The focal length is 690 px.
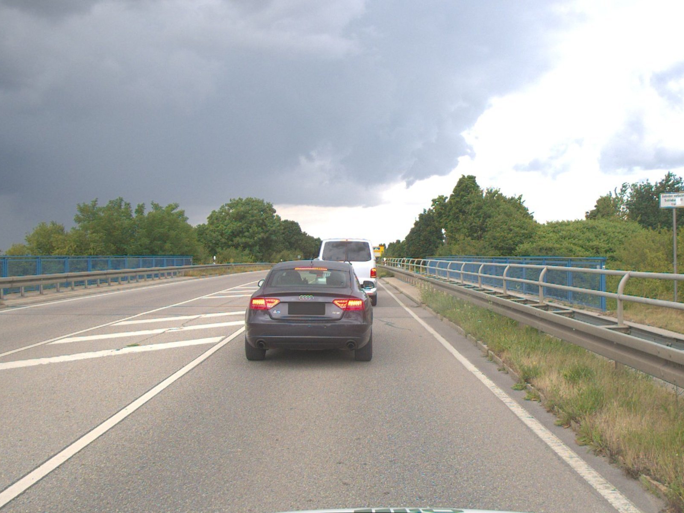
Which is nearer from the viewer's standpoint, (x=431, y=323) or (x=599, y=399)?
(x=599, y=399)

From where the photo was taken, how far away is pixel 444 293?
17627mm

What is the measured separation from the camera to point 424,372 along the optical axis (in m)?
9.01

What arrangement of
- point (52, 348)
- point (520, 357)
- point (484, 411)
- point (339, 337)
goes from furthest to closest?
point (52, 348), point (339, 337), point (520, 357), point (484, 411)

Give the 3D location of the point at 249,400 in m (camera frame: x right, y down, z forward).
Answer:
(-0.97, 1.43, 7.25)

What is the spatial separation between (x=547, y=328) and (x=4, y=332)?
10.0 metres

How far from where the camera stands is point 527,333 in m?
10.7

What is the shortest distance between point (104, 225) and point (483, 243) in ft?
84.7

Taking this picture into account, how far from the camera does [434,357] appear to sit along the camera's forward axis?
33.7ft

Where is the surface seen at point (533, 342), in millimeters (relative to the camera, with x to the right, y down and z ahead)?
(2599, 1117, 9284)

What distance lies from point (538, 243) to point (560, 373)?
4056cm

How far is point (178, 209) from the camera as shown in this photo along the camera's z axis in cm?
5150

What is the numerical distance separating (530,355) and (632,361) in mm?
2295

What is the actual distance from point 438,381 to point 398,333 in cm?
511

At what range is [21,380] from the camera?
8.42 m

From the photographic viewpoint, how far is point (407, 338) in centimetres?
1258

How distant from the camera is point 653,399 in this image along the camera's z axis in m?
5.95

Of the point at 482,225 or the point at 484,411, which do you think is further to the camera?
the point at 482,225

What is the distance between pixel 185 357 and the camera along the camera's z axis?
10275mm

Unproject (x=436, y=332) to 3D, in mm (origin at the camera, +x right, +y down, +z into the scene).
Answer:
(1866, 1431, 13593)

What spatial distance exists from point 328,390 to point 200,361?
9.04 feet

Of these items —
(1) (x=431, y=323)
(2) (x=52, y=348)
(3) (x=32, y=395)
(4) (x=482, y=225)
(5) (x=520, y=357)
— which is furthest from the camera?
(4) (x=482, y=225)

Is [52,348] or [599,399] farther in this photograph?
[52,348]
